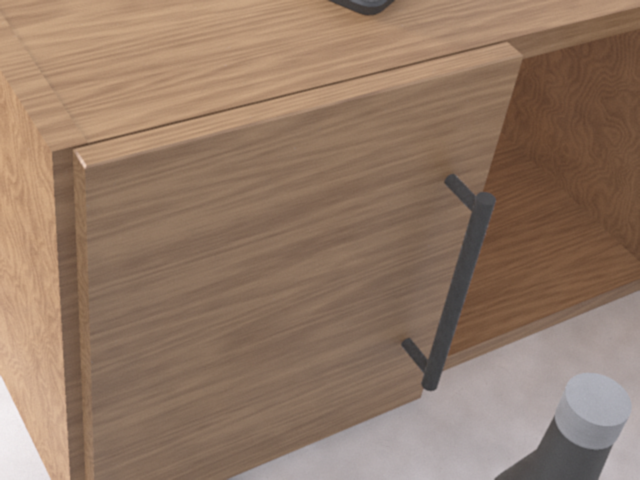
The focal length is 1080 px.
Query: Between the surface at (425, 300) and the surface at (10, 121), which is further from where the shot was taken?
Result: surface at (425, 300)
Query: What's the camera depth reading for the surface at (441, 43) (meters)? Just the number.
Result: 0.567
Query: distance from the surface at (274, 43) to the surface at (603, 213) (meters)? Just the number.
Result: 0.446
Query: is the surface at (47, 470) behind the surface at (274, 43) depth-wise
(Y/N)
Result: Y
